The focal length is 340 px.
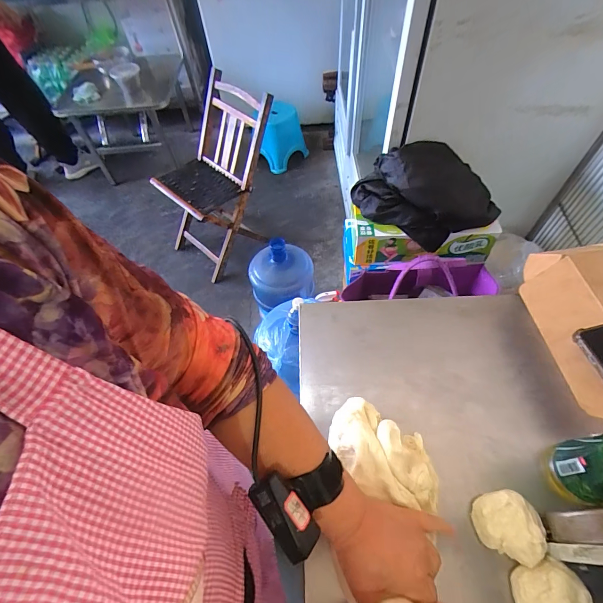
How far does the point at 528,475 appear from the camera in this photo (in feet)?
1.492

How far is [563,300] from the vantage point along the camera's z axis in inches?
19.40

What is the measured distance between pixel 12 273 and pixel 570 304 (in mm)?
622

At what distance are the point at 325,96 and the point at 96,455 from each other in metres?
2.179

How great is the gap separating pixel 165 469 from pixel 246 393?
0.108 m

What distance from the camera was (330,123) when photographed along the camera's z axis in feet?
7.046

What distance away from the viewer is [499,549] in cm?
38.0

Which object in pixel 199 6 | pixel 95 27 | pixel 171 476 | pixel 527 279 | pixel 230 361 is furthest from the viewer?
pixel 95 27

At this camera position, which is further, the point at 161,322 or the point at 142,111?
the point at 142,111

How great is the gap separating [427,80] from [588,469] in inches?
33.64

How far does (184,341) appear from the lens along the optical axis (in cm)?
26.5

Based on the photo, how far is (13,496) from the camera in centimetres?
14.1

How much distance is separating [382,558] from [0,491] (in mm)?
311

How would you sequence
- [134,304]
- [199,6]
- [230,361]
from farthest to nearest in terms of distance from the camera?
[199,6] > [230,361] > [134,304]

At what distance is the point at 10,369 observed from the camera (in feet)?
0.495

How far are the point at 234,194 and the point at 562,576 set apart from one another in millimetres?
1382

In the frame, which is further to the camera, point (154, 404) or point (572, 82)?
point (572, 82)

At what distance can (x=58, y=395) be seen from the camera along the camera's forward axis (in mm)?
164

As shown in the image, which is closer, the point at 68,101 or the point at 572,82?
the point at 572,82

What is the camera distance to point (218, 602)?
31.4cm

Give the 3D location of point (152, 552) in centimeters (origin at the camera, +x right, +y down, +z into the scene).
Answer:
(-8.4, 14.2, 18.9)

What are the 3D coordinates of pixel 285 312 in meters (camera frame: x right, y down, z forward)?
(-0.050, 0.033, 1.054)

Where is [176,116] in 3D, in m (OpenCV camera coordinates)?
(-0.796, -1.181, 2.141)
